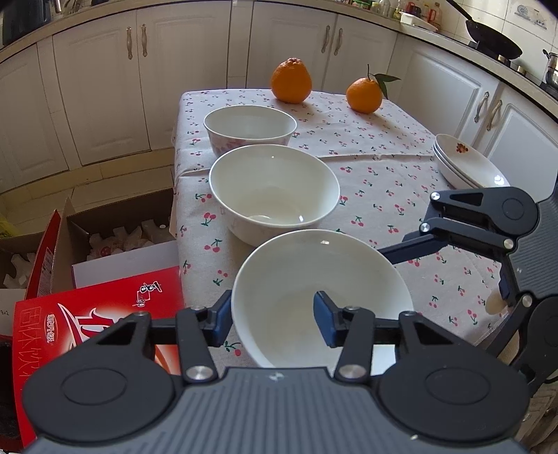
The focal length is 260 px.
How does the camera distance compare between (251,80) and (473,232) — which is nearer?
(473,232)

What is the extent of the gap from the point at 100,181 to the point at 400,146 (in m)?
1.301

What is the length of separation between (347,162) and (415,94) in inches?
41.03

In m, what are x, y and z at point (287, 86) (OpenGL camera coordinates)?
(0.022, 0.282, -0.437)

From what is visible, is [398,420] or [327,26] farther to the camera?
[327,26]

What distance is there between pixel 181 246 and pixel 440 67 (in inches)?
48.79

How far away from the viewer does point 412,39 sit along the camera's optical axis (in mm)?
867

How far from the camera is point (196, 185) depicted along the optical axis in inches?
10.77

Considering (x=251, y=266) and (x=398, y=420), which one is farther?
(x=251, y=266)

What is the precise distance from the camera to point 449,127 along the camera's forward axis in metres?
0.870

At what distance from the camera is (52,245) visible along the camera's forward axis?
443mm

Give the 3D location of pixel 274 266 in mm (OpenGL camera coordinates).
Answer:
(-1, -21, -171)

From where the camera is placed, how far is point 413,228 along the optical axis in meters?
0.277

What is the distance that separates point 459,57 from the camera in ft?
2.206

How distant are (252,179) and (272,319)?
14.2 cm

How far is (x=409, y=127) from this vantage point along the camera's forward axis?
20.12 inches

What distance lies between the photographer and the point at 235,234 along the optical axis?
0.218 meters
